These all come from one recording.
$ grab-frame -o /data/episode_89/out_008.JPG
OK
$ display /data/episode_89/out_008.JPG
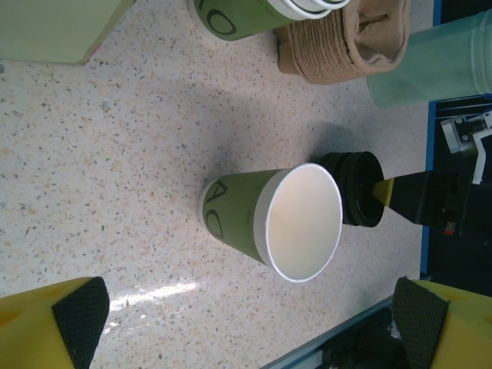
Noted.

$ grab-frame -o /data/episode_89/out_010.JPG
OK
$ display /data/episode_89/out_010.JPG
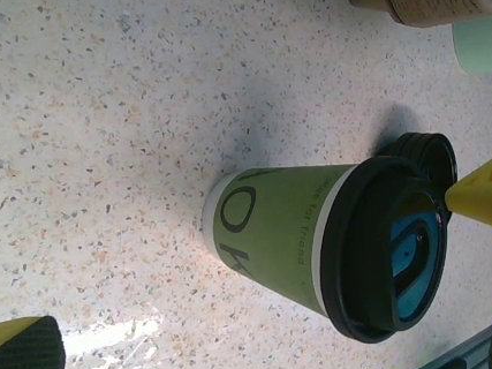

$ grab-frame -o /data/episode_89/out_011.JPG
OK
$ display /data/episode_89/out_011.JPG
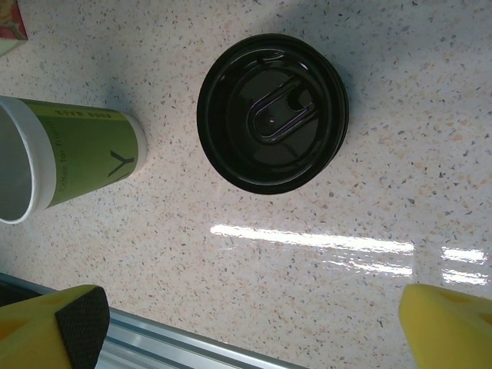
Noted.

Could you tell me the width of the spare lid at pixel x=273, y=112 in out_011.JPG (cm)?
It's about 9.0 centimeters across.
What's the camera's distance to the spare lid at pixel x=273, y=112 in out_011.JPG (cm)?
Somewhere near 18.6 centimeters.
